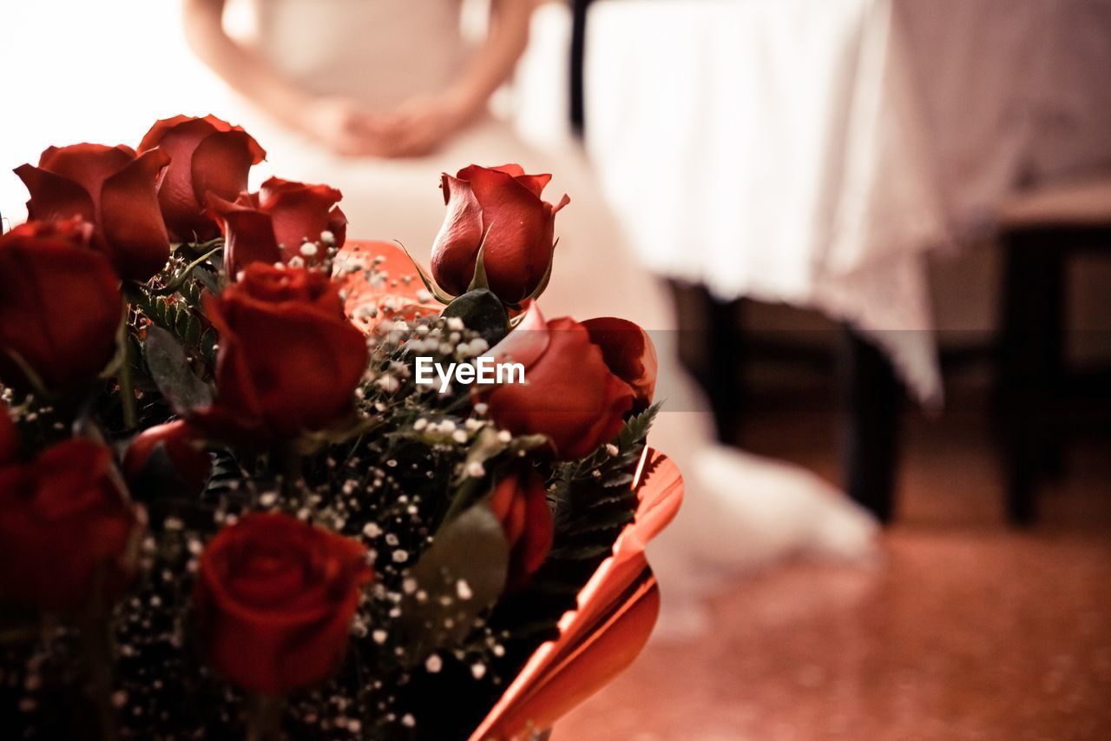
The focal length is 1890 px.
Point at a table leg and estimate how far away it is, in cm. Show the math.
Pixel: (869, 423)
Edges: (853, 329), (880, 521)
Apparent span = sqrt((880 - 853)^2 + (521 - 329)^2) = 194 px
Actual span: about 27.2 cm
Distance = focal length * actual span / apparent span = 1890 * 27.2 / 194 = 265.0 cm
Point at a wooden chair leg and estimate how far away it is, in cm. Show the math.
Pixel: (1030, 367)
Edges: (1023, 523), (1035, 232)
Apparent span = sqrt((1035 - 1023)^2 + (523 - 232)^2) = 291 px
Actual span: about 40.3 cm
Distance = focal length * actual span / apparent span = 1890 * 40.3 / 291 = 261.7 cm
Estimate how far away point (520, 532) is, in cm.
60.2
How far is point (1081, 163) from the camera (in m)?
2.90
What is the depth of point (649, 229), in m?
2.88
